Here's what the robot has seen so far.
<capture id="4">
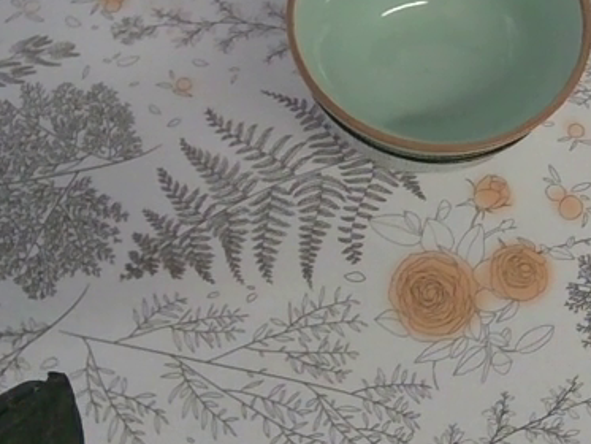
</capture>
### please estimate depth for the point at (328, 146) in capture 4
33.2 cm

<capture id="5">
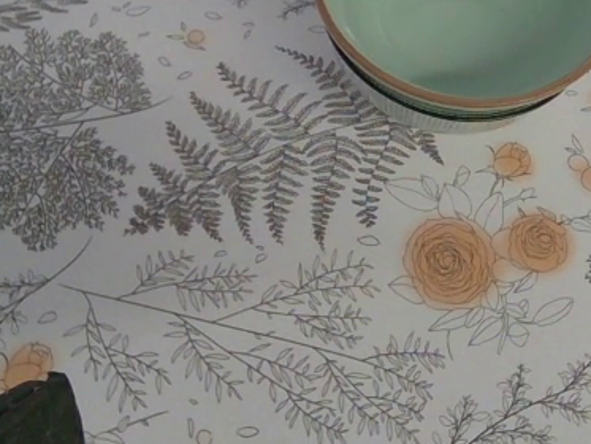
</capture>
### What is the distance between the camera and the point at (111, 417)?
27.6 cm

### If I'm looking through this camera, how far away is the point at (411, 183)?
30.4 cm

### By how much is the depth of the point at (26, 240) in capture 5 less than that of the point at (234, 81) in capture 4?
4.7 cm

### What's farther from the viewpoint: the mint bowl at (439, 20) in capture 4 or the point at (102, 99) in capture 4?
the point at (102, 99) in capture 4

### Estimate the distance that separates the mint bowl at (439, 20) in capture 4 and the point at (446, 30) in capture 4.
0.6 cm

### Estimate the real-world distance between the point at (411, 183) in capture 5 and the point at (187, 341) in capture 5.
11.5 cm

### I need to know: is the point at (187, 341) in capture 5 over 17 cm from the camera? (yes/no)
yes

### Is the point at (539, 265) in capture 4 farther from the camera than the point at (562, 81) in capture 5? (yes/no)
yes

